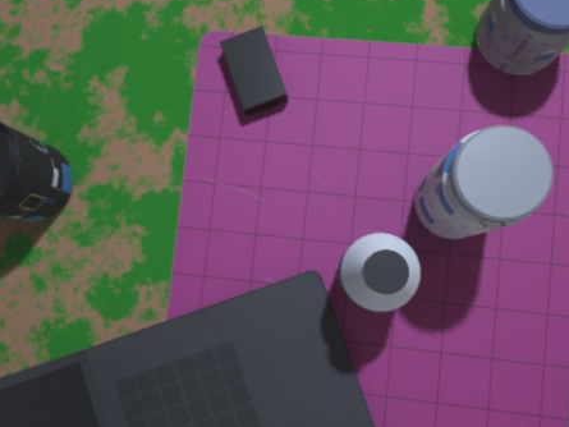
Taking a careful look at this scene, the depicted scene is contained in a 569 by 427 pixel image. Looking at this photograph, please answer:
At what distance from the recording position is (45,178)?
1.639 ft

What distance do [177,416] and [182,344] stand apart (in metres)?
0.062

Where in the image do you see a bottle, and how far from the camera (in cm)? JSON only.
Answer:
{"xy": [379, 272], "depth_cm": 40.0}

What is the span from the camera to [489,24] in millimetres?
504

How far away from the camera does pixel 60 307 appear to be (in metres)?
0.548

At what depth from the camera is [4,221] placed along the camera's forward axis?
0.560 meters

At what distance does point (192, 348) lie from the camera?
524 millimetres

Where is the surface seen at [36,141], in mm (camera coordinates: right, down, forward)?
(-214, -62, 509)

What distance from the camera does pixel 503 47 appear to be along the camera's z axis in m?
0.501

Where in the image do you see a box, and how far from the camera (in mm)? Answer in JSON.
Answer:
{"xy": [253, 70], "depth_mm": 534}

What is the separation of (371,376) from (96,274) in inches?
10.47

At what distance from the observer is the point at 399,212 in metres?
0.536

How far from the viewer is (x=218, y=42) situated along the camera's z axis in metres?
0.563

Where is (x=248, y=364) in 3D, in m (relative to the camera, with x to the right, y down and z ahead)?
(-0.032, 0.132, 0.519)
